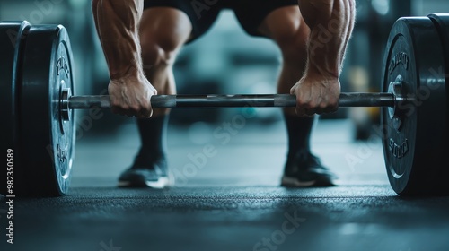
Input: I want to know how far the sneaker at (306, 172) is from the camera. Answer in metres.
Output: 3.22 m
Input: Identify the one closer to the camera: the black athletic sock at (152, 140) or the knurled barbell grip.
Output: the knurled barbell grip
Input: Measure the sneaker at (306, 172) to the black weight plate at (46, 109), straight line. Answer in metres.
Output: 1.05 m
